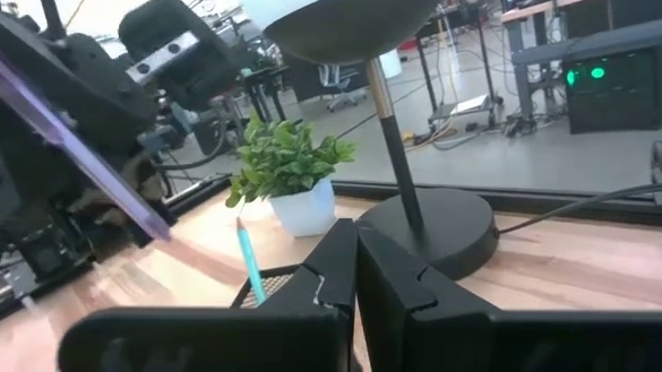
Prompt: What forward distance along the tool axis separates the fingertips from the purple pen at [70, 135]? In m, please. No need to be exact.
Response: 0.04

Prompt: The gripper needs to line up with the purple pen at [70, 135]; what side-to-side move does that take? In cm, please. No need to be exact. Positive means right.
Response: -11

